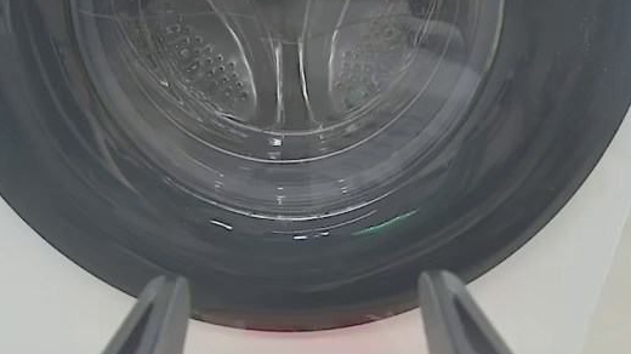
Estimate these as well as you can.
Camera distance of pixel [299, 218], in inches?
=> Approximately 17.0 in
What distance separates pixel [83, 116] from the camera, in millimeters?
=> Approximately 376 mm
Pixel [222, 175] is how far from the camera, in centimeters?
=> Approximately 42.5 cm
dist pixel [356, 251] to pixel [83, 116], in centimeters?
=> Approximately 20.9 cm
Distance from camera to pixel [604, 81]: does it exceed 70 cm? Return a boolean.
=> False
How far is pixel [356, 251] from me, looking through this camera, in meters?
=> Approximately 0.432 m
